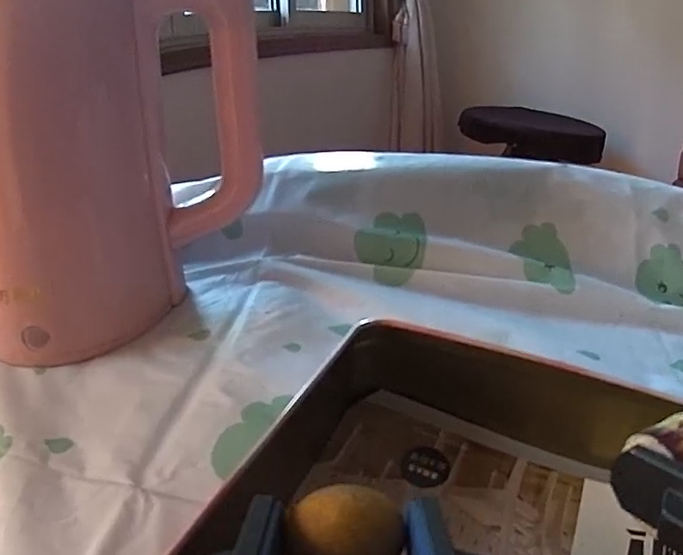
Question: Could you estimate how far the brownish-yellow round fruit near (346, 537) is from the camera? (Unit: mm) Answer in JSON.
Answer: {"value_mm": 96}

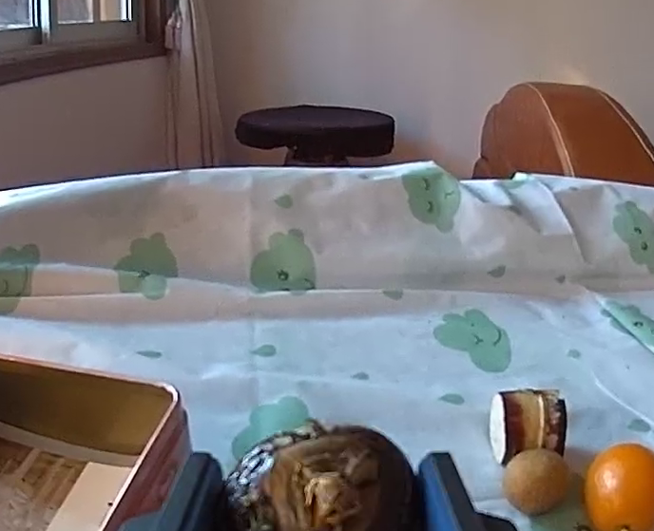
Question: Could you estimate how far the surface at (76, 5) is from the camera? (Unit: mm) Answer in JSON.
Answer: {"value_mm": 1742}

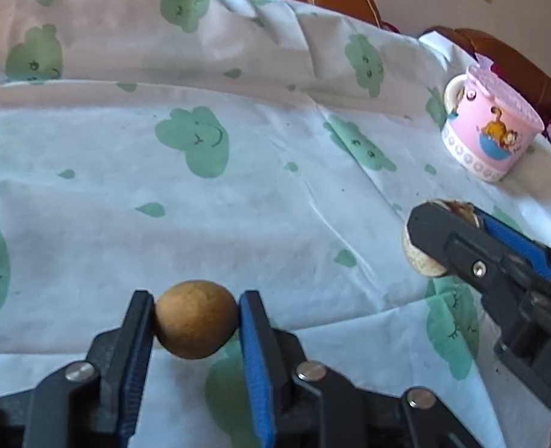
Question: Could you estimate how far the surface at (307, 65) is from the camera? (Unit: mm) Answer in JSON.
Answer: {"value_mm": 287}

